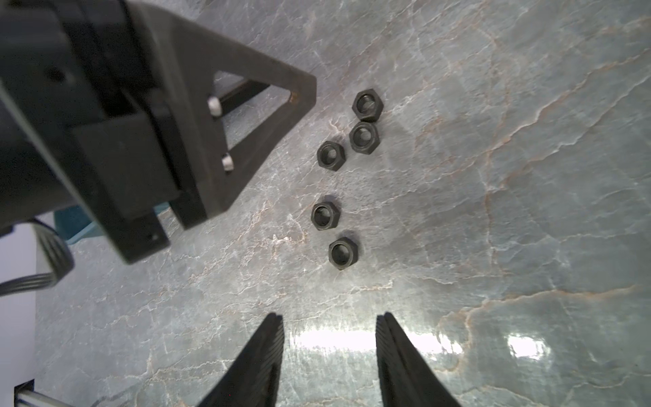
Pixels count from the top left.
(1) Which way is the black nut at (331,156) from the fingertips, left or right, and how far?
Solution: 0.3 centimetres to the right
(2) Quick one: depth of the black nut at (331,156)?
Solution: 19.0 centimetres
